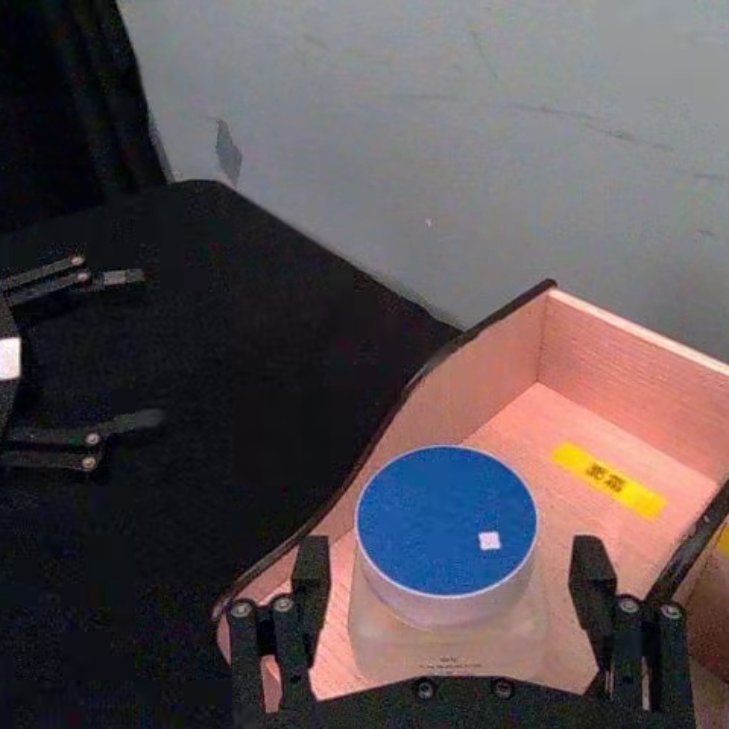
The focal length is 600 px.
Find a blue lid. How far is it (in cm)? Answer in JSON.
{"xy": [445, 517], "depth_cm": 16.6}
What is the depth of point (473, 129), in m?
0.371
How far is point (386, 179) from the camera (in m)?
0.465
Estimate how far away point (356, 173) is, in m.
0.495
